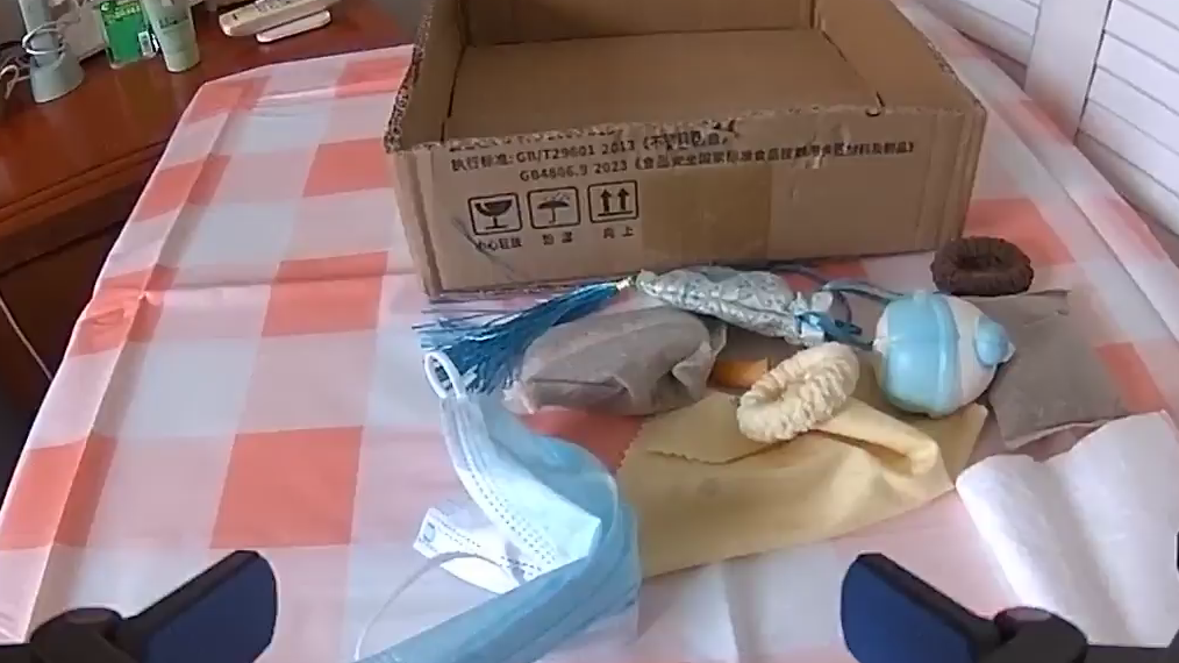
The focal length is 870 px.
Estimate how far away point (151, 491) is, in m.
0.316
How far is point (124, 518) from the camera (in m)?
0.308
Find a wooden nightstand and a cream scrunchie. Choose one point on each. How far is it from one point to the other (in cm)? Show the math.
Wooden nightstand: pixel (49, 184), depth ≈ 61.5 cm
Cream scrunchie: pixel (805, 389), depth ≈ 28.6 cm
Gap in the image plane ≈ 52.5 cm
Depth gap = 61.5 - 28.6 = 32.9 cm
Straight-line distance = √(gap in the image plane² + depth gap²) = √(52.5² + 32.9²) = 62.0 cm
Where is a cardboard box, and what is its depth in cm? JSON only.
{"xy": [812, 152], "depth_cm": 33.9}
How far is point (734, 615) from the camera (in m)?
0.263
